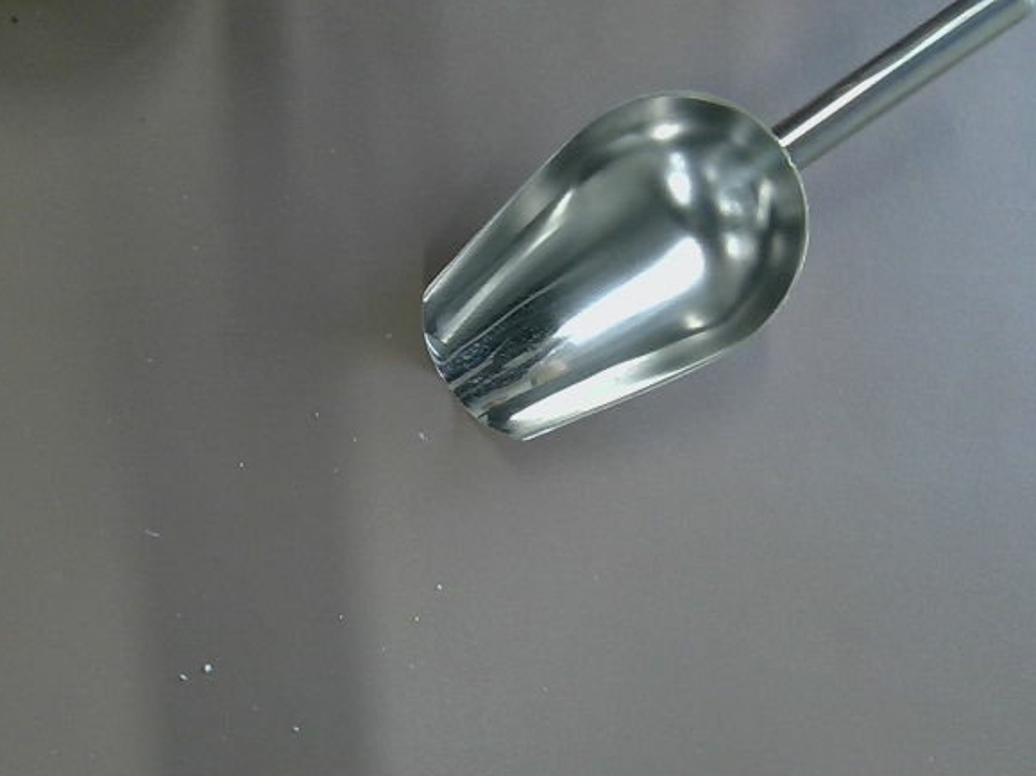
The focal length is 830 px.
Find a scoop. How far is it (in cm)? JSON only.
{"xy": [648, 249], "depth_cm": 30.9}
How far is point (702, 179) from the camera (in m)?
0.305
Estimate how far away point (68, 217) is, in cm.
33.5
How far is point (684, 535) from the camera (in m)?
0.340
